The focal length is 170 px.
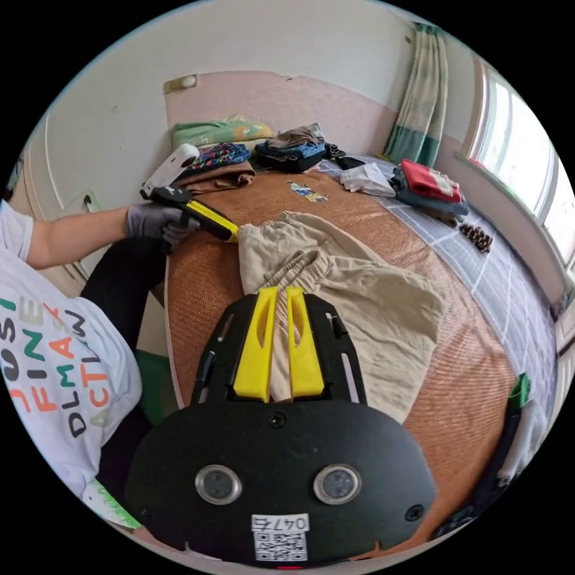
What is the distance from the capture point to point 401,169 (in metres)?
0.685

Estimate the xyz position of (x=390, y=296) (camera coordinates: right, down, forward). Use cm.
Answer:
(17.6, 0.4, 26.5)

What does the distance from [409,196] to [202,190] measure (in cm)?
90.9

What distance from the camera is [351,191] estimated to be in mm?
638

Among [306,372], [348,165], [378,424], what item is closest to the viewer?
[378,424]

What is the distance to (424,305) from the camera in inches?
9.76

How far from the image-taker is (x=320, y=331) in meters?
0.085

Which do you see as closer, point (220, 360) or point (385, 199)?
point (220, 360)

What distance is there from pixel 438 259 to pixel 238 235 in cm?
62.3

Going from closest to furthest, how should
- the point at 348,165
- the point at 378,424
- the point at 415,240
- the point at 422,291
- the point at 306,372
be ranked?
the point at 378,424
the point at 306,372
the point at 422,291
the point at 415,240
the point at 348,165

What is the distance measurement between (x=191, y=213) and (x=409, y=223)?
0.724 meters

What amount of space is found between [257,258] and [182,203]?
188 millimetres

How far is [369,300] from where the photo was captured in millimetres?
275

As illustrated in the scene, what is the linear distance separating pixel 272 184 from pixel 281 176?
114 millimetres

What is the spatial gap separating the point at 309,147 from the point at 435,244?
727 millimetres

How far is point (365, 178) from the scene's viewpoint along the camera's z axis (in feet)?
2.039

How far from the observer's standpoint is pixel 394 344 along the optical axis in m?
0.246

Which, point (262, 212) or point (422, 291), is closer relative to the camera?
point (422, 291)

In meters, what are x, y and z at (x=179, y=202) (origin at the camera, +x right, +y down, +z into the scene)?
(-0.210, -0.175, 0.259)

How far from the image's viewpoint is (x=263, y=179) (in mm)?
645

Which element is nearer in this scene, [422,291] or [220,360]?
[220,360]

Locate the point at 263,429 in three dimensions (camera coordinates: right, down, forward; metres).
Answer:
(-0.008, 0.042, 0.043)

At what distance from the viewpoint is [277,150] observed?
65.7cm
